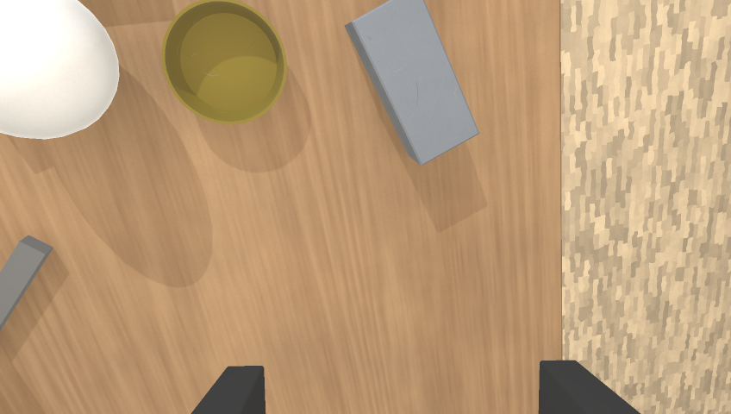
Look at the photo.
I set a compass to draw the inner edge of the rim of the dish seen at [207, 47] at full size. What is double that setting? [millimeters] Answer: 48
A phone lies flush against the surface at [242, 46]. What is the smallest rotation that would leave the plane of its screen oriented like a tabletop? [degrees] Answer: 0
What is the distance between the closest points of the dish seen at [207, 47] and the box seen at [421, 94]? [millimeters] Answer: 29
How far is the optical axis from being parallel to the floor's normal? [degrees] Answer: 21
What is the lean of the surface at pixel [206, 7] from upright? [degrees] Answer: 14
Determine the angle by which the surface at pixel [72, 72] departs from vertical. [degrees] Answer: 40
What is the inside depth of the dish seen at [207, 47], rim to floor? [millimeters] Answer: 12
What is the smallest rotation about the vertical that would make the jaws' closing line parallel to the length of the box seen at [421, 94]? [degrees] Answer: 63
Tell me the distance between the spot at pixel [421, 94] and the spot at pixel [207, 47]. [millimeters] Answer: 97
